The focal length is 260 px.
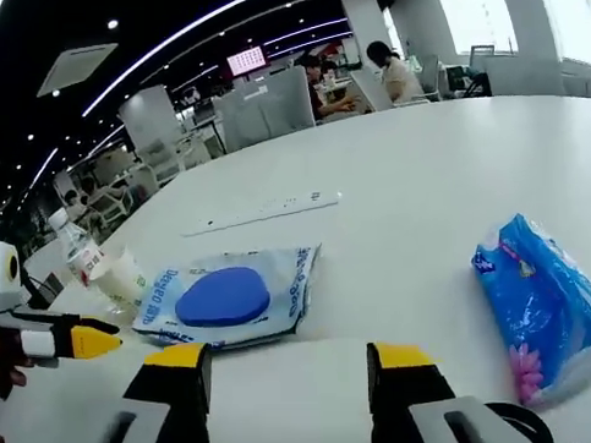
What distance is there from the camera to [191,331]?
232 mm

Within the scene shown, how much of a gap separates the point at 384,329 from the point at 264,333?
0.322ft

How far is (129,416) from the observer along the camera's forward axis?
46 millimetres

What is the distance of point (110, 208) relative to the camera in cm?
315.3

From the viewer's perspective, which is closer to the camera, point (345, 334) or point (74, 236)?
point (345, 334)

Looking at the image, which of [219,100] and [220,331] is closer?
[220,331]

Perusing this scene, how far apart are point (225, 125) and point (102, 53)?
318.0 centimetres

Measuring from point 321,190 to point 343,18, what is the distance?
6055 millimetres

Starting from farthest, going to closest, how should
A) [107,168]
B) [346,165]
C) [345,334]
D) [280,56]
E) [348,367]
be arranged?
[280,56] → [107,168] → [346,165] → [345,334] → [348,367]

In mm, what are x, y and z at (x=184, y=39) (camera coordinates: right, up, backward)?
(-2026, 3443, -3625)

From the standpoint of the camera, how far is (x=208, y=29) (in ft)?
12.066

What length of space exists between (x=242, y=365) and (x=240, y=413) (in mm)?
45

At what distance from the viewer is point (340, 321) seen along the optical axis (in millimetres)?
203

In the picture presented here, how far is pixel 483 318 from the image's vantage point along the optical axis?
0.150 metres

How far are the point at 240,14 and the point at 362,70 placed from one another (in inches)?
147.35

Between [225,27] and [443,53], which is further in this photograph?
[225,27]

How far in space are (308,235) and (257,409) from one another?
217mm

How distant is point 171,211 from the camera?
2.079 feet

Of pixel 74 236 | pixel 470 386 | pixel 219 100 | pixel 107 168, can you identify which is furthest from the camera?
pixel 107 168

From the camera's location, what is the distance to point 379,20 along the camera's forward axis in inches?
151.06

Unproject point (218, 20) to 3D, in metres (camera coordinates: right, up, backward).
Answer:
(-1.333, 3.671, -3.471)

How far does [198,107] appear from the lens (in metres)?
3.512

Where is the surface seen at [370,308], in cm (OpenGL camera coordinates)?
(6.3, -7.3, -20.3)
